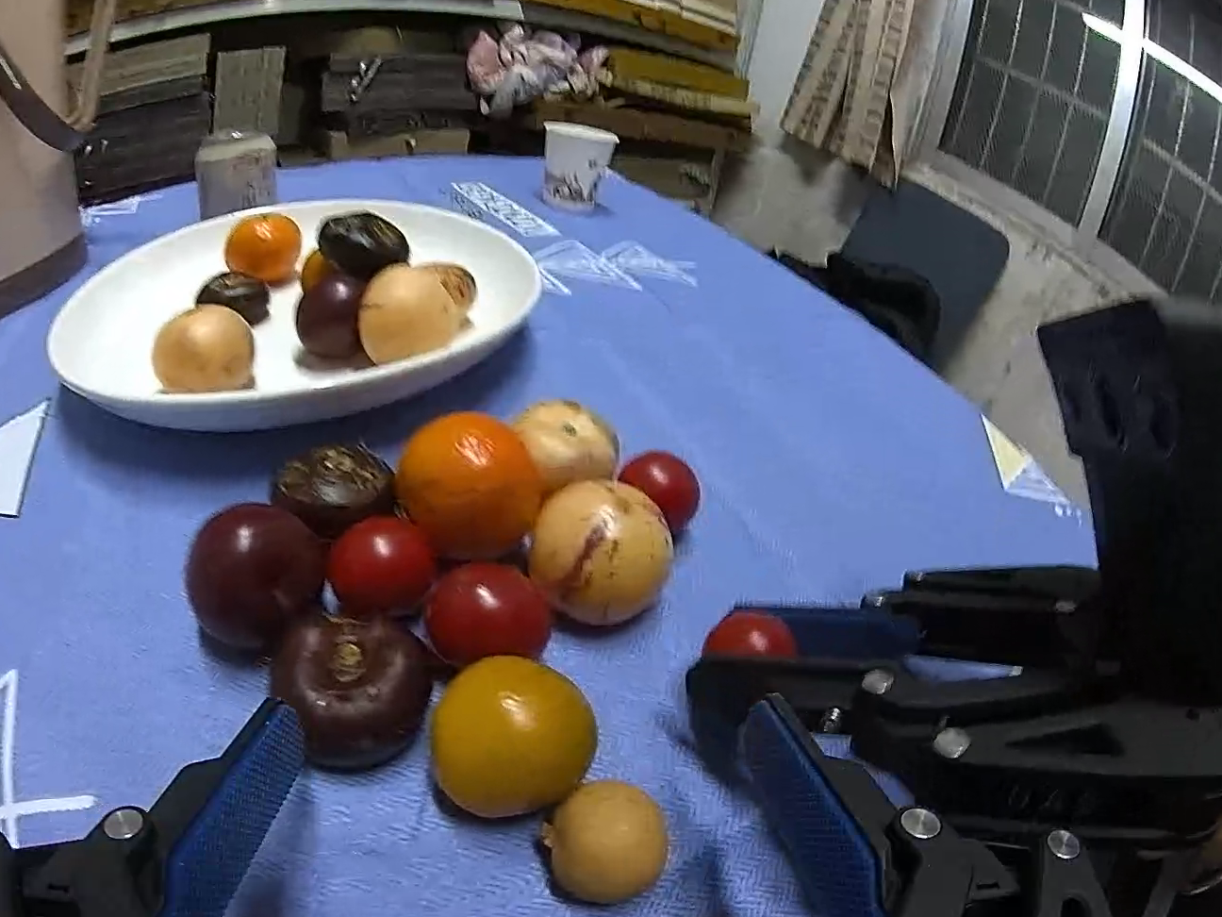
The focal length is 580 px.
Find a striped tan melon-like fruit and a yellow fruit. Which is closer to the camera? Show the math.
Striped tan melon-like fruit: pixel (601, 551), depth ≈ 15.7 cm
Yellow fruit: pixel (514, 734), depth ≈ 11.4 cm
Comparison: 11.4 < 15.7
Closer to the camera: yellow fruit
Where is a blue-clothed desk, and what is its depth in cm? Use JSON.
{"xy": [759, 371], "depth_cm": 31.4}
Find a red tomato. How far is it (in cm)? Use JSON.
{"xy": [749, 635], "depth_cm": 14.3}
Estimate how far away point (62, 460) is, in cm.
19.0
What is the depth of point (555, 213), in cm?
48.4
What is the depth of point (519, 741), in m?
0.114
